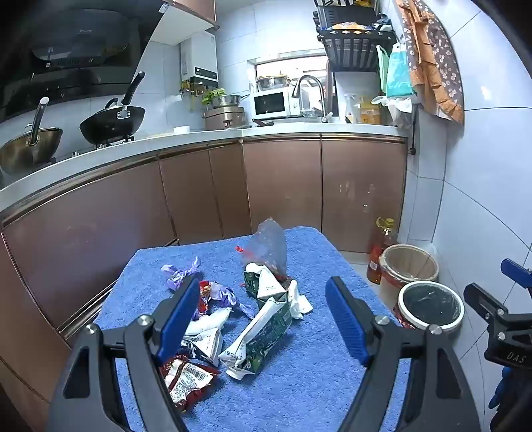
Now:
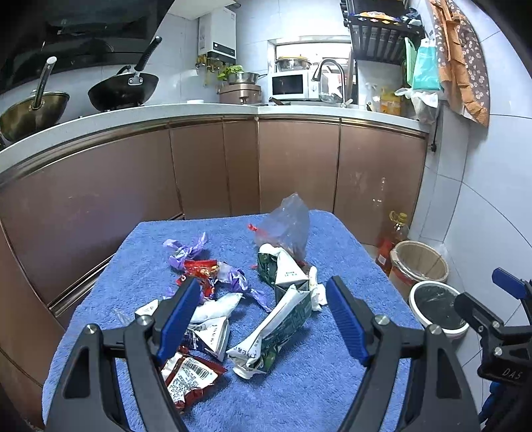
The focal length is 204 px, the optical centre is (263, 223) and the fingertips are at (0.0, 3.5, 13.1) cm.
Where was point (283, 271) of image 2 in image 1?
[263, 286]
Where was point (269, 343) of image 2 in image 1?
[254, 347]
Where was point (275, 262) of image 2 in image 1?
[258, 279]
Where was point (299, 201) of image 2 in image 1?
[273, 225]
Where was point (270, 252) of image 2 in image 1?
[254, 270]
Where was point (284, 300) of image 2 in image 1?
[262, 311]
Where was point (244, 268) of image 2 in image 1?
[234, 286]
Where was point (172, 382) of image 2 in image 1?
[175, 386]
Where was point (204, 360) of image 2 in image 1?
[202, 365]
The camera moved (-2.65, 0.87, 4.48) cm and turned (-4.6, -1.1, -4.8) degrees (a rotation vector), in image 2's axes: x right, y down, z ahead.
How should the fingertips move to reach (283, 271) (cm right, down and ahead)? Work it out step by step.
Match in image 1: (263, 286)
Lens distortion: small
Corrected for the turn = (263, 286) rotated by (4.6, 1.1, 4.8) degrees = (262, 268)
Disparity in x = 262 - 283 = -21 px
Pixels from centre = 262 - 263 = -1 px
Depth = (focal length * move right - pixels from centre * move ahead) / disparity = (204 * (-2.65) - (-1) * 4.48) / (-21) = (-540.6 - (-4.48)) / (-21) = -536.12 / (-21) = 25.5 cm
Right of the camera = (x - centre x) * depth / focal length = (283 - 263) * 25.5 / 204 = 2.5 cm
Down from the camera = (y - centre y) * depth / focal length = (271 - 223) * 25.5 / 204 = 6.0 cm
Offset = (right, down, depth) - fingertips = (2.5, 6.0, 25.5) - (0.0, 3.5, 13.1) = (2.5, 2.5, 12.4) cm
Would closing now pinch that exact spot? no
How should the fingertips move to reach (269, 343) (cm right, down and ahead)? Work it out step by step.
Match in image 1: (254, 347)
Lens distortion: too large to triangulate
Depth ~ 19.7 cm
Right of the camera ~ 0.6 cm
Down from the camera ~ 13.2 cm
Offset = (right, down, depth) - fingertips = (0.6, 13.2, 19.7) - (0.0, 3.5, 13.1) = (0.6, 9.7, 6.6) cm
Would closing now pinch that exact spot? no
